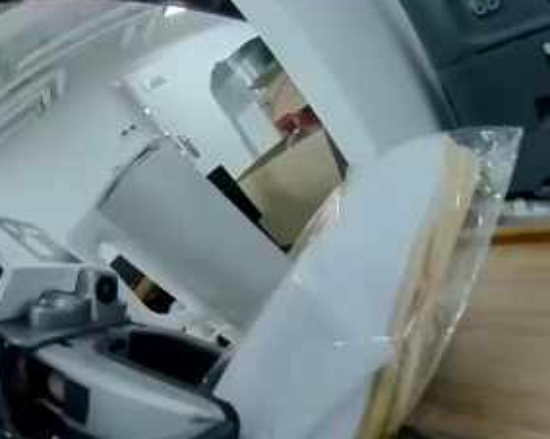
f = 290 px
Verify: the spot at pixel (109, 410) has smaller depth from the camera than the spot at pixel (272, 95).
[A] No
[B] Yes
B
If you measured straight from the spot at pixel (310, 35) to the spot at pixel (206, 209) with a ruler, what would you get?
[A] 25.0 centimetres
[B] 45.7 centimetres
B
Can you tell how far the spot at pixel (241, 240) is from the camera?
[A] 36.5 centimetres
[B] 74.3 centimetres
[C] 151.2 centimetres
A
need distance the spot at pixel (169, 147) to the spot at pixel (241, 240)
[A] 29.9 centimetres
[B] 13.8 centimetres
B
How much farther than the spot at pixel (169, 147) is the spot at pixel (310, 35) from the camera?
[A] 53.5 centimetres
[B] 23.3 centimetres
[C] 15.3 centimetres
[D] 35.3 centimetres
B
How far is the spot at pixel (525, 310) from me, looking through this camera?
[A] 14.3 centimetres
[B] 6.6 centimetres
[C] 3.0 centimetres
[D] 31.1 centimetres
A
